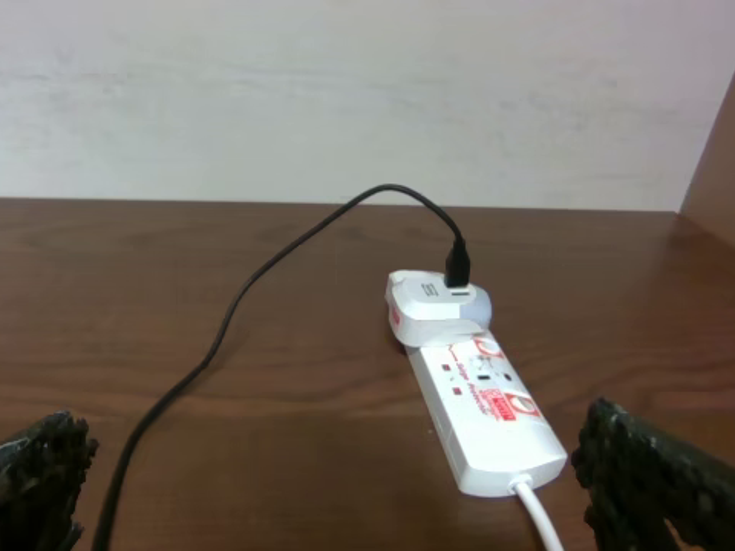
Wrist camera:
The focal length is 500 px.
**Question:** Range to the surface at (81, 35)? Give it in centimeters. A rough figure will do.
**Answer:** About 48cm from the camera.

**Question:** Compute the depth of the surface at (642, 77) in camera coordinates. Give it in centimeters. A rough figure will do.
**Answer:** 62cm, roughly.

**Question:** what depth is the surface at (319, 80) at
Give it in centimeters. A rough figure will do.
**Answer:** 55cm, roughly.

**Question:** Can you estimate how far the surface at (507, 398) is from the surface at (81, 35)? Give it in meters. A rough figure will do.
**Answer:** 0.53m or so.

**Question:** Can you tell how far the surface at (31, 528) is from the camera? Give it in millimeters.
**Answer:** About 77mm.

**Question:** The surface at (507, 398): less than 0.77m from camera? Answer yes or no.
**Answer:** Yes.

